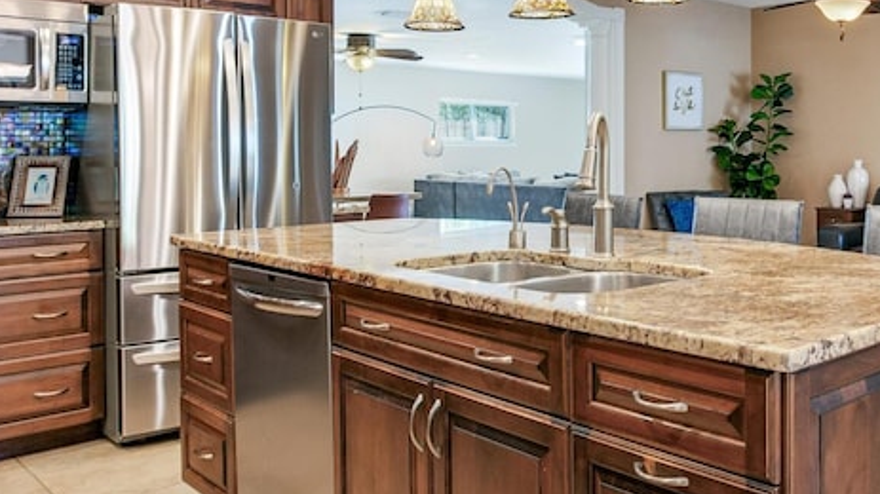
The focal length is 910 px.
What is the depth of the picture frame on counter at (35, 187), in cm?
403.5
